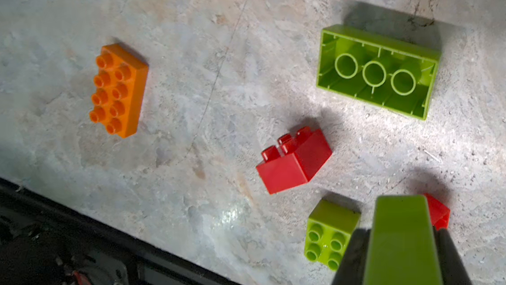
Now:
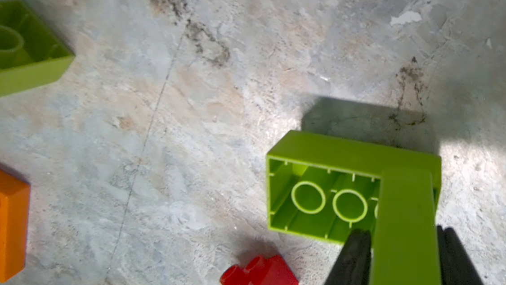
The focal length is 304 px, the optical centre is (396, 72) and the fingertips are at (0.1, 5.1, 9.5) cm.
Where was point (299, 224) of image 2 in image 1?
[338, 86]
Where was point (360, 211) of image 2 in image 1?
[380, 79]
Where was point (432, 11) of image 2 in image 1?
out of view
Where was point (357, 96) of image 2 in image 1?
[386, 2]
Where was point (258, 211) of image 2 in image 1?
[307, 92]
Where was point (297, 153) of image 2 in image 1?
[342, 32]
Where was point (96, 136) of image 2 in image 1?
[199, 29]
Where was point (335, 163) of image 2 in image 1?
[367, 40]
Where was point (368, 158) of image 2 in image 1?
[390, 41]
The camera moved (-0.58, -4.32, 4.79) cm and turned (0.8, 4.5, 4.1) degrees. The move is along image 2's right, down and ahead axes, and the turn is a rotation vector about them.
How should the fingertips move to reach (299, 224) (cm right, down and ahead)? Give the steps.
In image 1: (338, 86)
Lens distortion: small
With the camera's turn undone = (338, 86) rotated by (-0.8, -4.5, -4.1) degrees = (314, 96)
Shift in y = 96 − 224 = -128 px
Pixels from centre = 96 − 72 = 24 px
Depth = (focal length × move down − pixels from centre × move ahead) ÷ shift = (304 × (-4.32) − 24 × 4.79) ÷ (-128) = (-1313.28 − 114.96) ÷ (-128) = -1428.24 ÷ (-128) = 11.2 cm
Right of the camera ≈ -3.5 cm
Down from the camera ≈ 5.2 cm
From the fingertips = (right, down, depth) − fingertips = (-3.5, 5.2, 11.2) − (0.1, 5.1, 9.5) = (-3.6, 0.1, 1.7) cm
Between the fingers? maybe
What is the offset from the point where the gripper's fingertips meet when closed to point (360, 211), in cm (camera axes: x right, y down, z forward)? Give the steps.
In image 1: (380, 79)
Lens distortion: small
With the camera's turn undone = (380, 79) rotated by (-0.8, -4.5, -4.1) degrees = (357, 85)
Shift in y = 85 − 211 = -126 px
Pixels from centre = 85 − 72 = 13 px
Depth = (focal length × move down − pixels from centre × move ahead) ÷ shift = (304 × (-4.32) − 13 × 4.79) ÷ (-126) = (-1313.28 − 62.27) ÷ (-126) = -1375.55 ÷ (-126) = 10.9 cm
Right of the camera ≈ -1.3 cm
Down from the camera ≈ 4.7 cm
From the fingertips = (right, down, depth) − fingertips = (-1.3, 4.7, 10.9) − (0.1, 5.1, 9.5) = (-1.4, -0.4, 1.4) cm
Between the fingers? maybe
